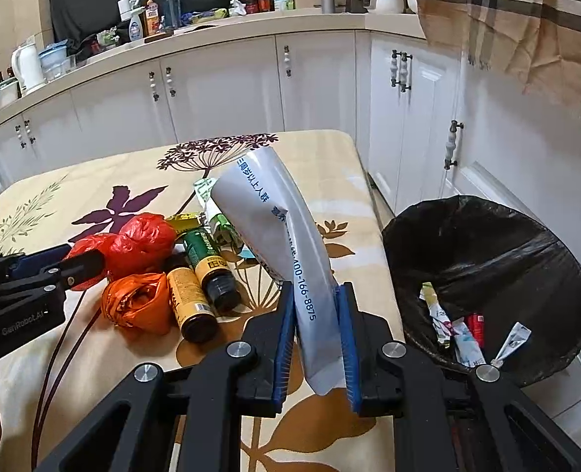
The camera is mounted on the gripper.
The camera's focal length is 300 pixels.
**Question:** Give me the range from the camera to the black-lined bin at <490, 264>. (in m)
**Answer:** It's roughly 0.355 m from the lens.

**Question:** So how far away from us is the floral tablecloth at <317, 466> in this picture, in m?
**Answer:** Around 0.116 m.

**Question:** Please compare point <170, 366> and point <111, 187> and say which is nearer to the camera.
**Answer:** Looks like point <170, 366>.

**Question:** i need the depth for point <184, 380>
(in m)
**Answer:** Its depth is about 0.073 m.

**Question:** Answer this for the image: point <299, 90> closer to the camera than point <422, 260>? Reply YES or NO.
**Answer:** NO

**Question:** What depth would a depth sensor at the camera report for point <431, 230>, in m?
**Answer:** 0.388 m.

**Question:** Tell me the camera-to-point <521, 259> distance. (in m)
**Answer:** I'd say 0.321 m.

